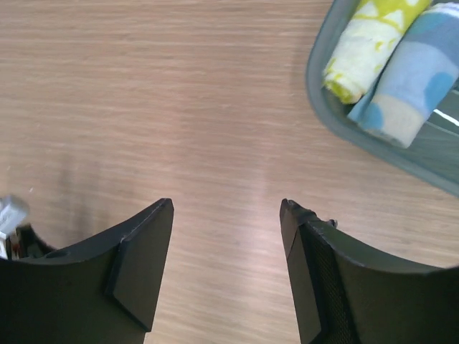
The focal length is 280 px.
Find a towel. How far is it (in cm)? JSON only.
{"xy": [378, 24], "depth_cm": 29.4}
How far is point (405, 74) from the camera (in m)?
0.292
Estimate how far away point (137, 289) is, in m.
0.097
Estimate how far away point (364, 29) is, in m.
0.298
